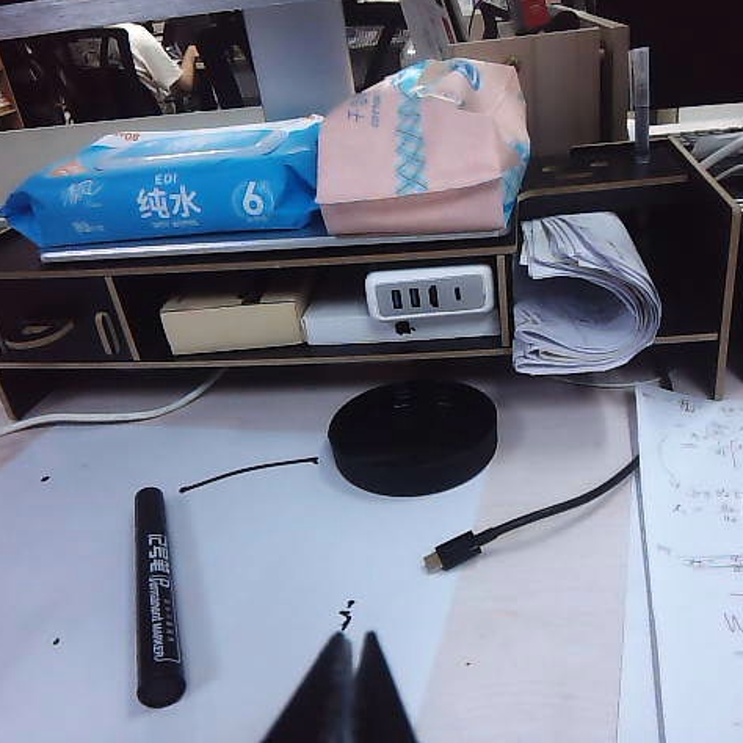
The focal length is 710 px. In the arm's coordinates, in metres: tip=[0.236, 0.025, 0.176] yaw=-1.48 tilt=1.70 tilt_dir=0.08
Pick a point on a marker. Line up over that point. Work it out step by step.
Marker: pixel (155, 594)
Going straight down, the gripper lands: below the picture
Offset right in the picture ~ -0.130 m
Offset up in the picture ~ 0.172 m
Picture right, in the arm's axes = (cos(yaw), sin(yaw)) = (cos(-1.48), sin(-1.48)) = (0.091, -0.996)
Picture up, in the arm's axes = (-sin(yaw), cos(yaw)) = (0.996, 0.091)
Move = offset right * picture right + offset up * picture up = -0.130 * (0.091, -0.996) + 0.172 * (0.996, 0.091) = (0.159, 0.145) m
Goal = tip + move = (0.236, 0.025) + (0.159, 0.145) = (0.395, 0.170) m
Distance to move = sqrt(0.159**2 + 0.145**2) = 0.215 m
Already lined up (within 0.02 m)? 0.215 >= 0.02, so no
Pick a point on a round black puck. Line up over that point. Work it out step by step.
Round black puck: pixel (413, 436)
Going straight down, the gripper lands: below the picture
Offset right in the picture ~ -0.021 m
Offset up in the picture ~ 0.292 m
Picture right, in the arm's axes = (cos(yaw), sin(yaw)) = (cos(-1.48), sin(-1.48)) = (0.091, -0.996)
Picture up, in the arm's axes = (-sin(yaw), cos(yaw)) = (0.996, 0.091)
Move = offset right * picture right + offset up * picture up = -0.021 * (0.091, -0.996) + 0.292 * (0.996, 0.091) = (0.289, 0.047) m
Goal = tip + move = (0.236, 0.025) + (0.289, 0.047) = (0.525, 0.072) m
Distance to move = sqrt(0.289**2 + 0.047**2) = 0.293 m
Already lined up (within 0.02 m)? 0.293 >= 0.02, so no
